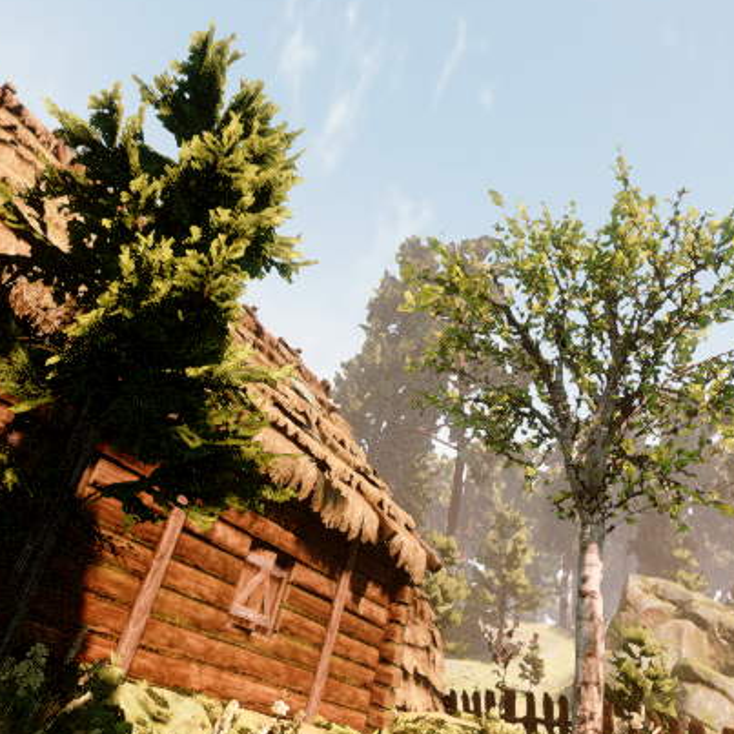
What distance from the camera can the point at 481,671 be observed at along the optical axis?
2264 inches

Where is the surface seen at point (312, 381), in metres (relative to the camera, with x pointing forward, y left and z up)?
(15.82, 1.59, -0.42)

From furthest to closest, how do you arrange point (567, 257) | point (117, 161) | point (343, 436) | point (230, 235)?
1. point (567, 257)
2. point (343, 436)
3. point (117, 161)
4. point (230, 235)

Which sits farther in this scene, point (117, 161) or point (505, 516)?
point (505, 516)

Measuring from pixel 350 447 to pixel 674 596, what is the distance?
43.0 metres

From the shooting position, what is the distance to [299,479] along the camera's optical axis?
355 inches

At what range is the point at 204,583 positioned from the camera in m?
7.67

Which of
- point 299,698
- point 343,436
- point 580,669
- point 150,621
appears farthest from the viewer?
point 580,669

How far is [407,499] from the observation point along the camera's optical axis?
72.9 metres

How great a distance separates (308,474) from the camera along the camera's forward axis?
9.17 m

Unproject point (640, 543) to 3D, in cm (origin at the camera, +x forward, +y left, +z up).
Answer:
(8259, -3548, -2369)

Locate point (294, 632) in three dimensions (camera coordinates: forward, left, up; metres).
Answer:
(9.11, 1.21, -4.25)

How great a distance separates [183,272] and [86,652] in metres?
5.36

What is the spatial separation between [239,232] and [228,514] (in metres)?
5.39

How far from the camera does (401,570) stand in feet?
38.7

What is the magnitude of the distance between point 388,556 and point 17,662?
7413mm

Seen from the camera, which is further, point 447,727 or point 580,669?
point 580,669

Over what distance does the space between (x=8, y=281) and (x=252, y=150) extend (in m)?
3.37

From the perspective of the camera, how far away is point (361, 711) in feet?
34.3

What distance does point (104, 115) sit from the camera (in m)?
4.33

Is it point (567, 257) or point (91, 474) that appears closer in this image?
point (91, 474)

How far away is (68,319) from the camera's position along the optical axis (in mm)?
5903

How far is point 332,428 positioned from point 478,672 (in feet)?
169
